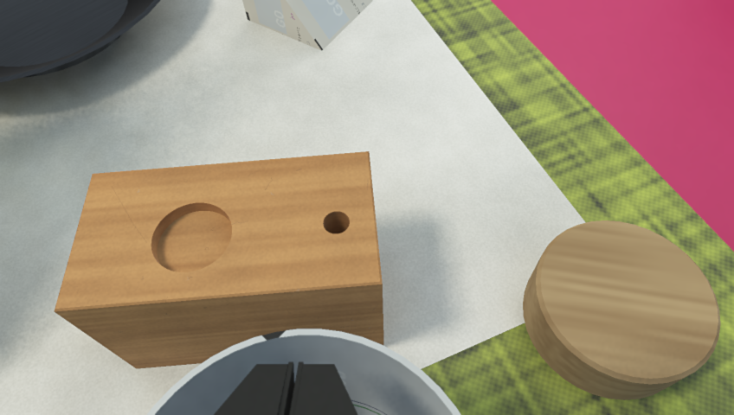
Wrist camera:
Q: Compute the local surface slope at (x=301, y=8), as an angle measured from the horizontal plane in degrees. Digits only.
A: 51
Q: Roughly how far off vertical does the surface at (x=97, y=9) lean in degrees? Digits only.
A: 90
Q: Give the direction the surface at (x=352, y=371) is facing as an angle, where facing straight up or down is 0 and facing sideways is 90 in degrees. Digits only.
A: 87
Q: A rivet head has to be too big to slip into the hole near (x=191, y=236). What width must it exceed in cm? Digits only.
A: 2
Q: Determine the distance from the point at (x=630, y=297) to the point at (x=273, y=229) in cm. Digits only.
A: 10
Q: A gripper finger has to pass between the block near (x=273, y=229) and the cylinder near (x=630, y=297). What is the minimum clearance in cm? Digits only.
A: 5
